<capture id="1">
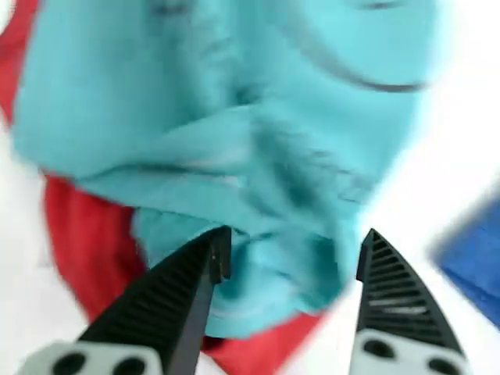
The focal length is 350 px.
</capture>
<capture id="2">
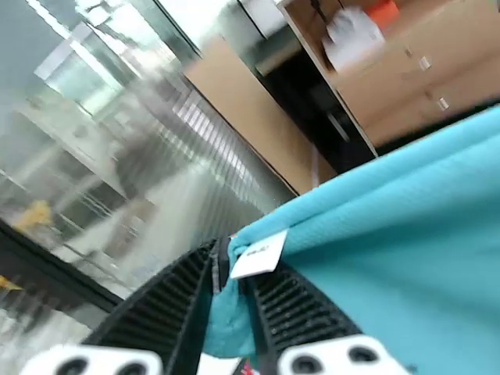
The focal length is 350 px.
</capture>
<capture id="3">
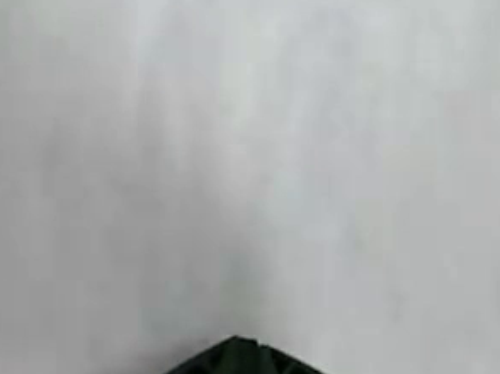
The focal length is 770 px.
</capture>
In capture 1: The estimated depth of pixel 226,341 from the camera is 18.8 cm.
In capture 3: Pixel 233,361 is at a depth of 12.1 cm.
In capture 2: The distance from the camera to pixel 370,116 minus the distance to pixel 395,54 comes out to 23.3 cm.
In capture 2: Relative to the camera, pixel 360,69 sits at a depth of 137.2 cm.
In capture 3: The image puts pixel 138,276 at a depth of 13.4 cm.
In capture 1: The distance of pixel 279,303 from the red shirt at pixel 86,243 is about 10.5 cm.
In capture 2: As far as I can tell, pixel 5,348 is 51.3 cm from the camera.
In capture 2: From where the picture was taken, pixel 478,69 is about 121.2 cm away.
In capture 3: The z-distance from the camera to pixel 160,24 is 12.9 cm.
